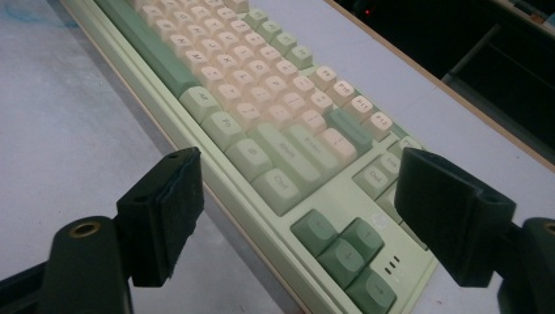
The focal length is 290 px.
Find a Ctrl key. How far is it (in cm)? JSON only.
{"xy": [274, 186], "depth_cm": 14.6}
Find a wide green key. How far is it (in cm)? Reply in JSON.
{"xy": [178, 79], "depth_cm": 17.2}
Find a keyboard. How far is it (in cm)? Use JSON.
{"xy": [299, 141], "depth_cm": 17.3}
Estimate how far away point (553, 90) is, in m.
1.244
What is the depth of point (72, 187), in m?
0.137
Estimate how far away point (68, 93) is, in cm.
17.2
